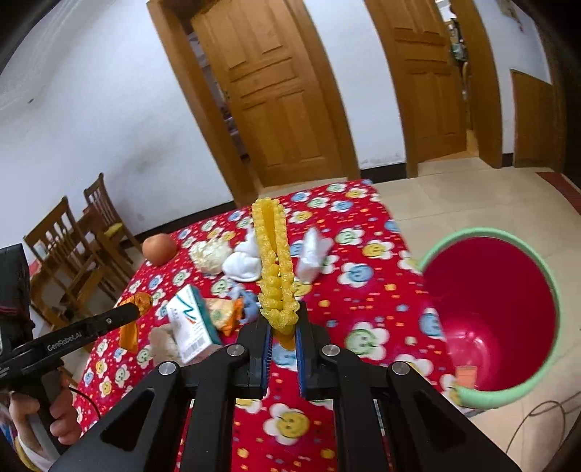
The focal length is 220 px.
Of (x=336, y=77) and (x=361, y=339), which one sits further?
(x=336, y=77)

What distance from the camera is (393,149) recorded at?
4.256 ft

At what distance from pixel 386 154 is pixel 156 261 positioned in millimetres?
1493

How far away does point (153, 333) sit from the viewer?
22.0 cm

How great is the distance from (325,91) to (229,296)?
136.8 centimetres

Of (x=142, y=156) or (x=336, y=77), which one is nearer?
(x=336, y=77)

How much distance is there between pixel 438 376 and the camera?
0.431ft

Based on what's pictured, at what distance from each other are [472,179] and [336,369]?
5.979 feet

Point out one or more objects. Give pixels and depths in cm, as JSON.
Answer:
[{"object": "small white-and-teal box", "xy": [193, 324], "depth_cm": 22.3}]

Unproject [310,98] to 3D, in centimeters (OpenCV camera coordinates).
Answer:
(17.6, -106.0, 132.8)

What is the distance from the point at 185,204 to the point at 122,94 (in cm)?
117.2

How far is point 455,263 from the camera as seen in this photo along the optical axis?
0.271 metres

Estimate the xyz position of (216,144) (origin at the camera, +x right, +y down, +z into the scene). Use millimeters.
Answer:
(-494, -745, 1428)

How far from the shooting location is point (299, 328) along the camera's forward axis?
91 mm

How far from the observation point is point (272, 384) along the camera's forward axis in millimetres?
182

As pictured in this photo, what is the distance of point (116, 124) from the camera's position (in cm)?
126.1

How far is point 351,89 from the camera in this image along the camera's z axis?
1079 mm
